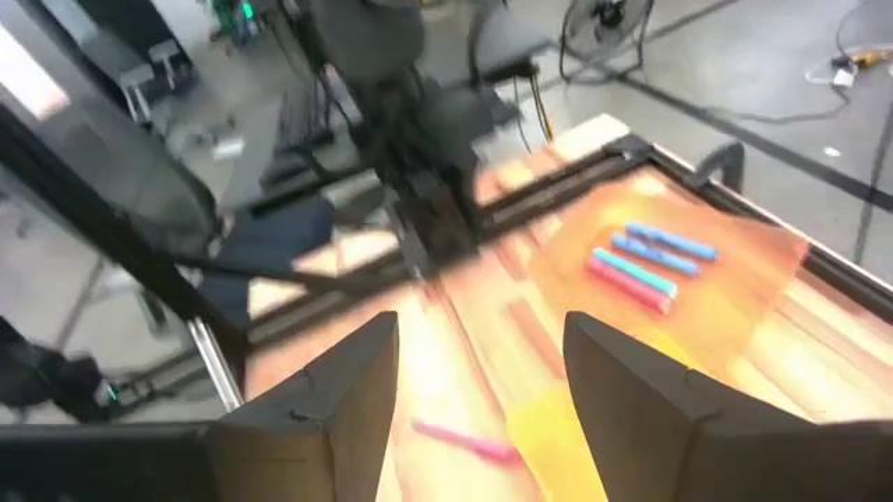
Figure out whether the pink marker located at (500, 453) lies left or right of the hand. right
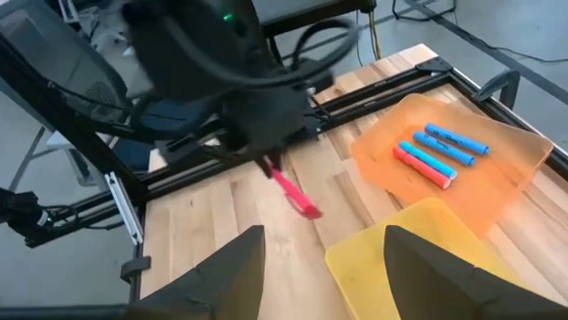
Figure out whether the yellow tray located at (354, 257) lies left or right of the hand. right
